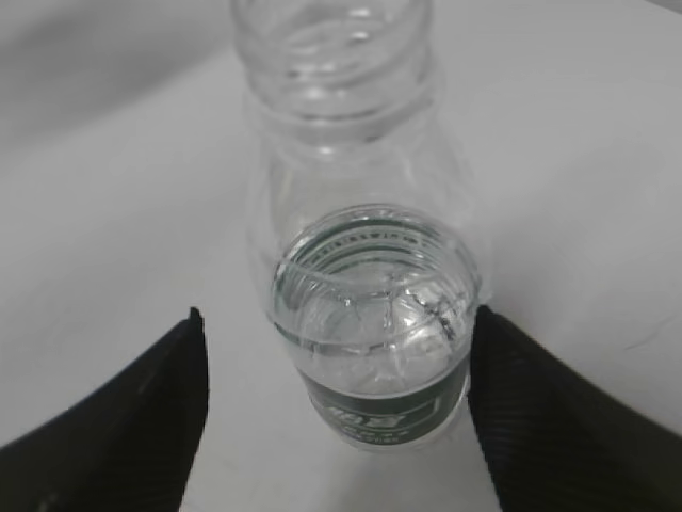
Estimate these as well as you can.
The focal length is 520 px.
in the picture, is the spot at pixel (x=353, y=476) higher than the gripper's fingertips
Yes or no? no
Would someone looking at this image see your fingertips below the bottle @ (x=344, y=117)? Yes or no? yes
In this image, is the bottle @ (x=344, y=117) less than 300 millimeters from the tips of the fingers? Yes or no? yes
